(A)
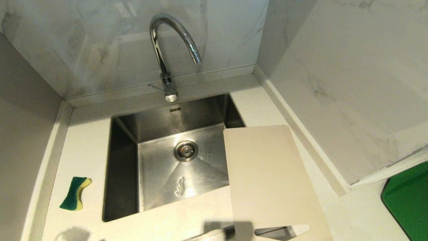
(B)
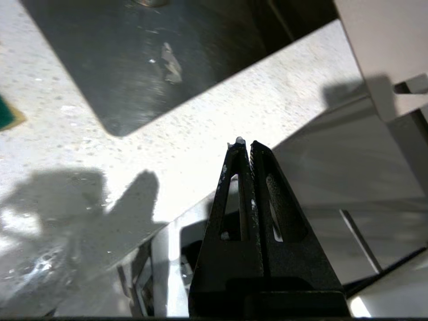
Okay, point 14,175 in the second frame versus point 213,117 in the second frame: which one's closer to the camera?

Point 14,175 in the second frame is in front.

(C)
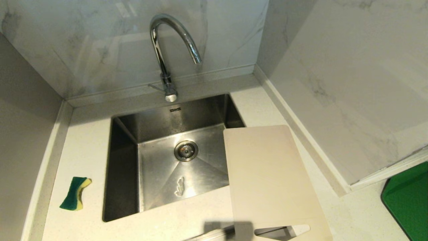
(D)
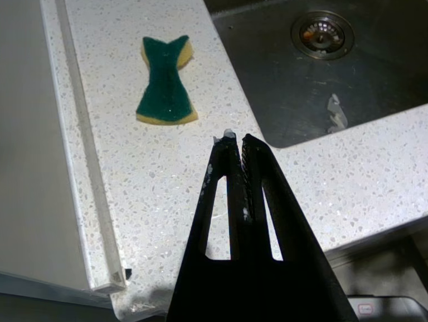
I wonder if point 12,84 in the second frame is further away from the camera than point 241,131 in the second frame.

No.

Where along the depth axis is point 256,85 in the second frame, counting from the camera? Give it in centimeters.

35.3 cm.

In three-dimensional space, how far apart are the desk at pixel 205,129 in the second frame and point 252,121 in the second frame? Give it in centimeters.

I'd say 6.2 cm.

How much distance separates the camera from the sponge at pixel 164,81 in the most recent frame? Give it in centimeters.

About 34.6 cm.

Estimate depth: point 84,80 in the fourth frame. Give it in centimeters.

It's roughly 34.3 cm from the lens.

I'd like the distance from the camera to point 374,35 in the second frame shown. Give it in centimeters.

Roughly 46.4 cm from the viewpoint.

